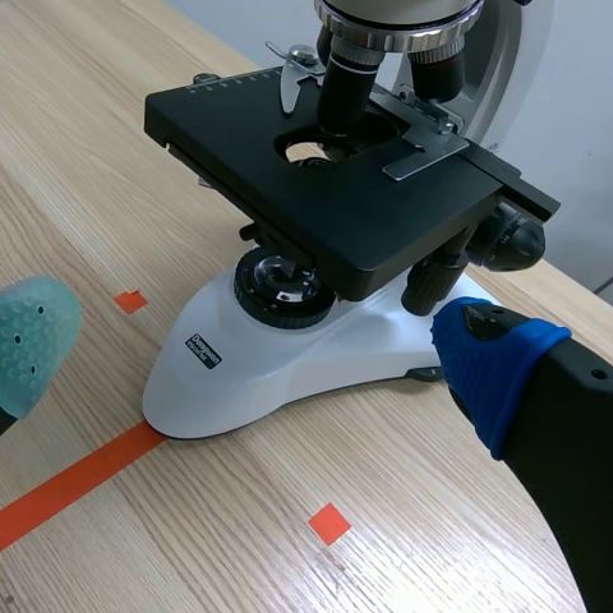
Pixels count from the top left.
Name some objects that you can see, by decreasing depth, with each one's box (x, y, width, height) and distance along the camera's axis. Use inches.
- orange tape square: [115, 290, 32, 24]; 15.2 in
- orange tape square: [309, 503, 42, 42]; 12.1 in
- white microscope: [143, 0, 416, 439]; 9.0 in

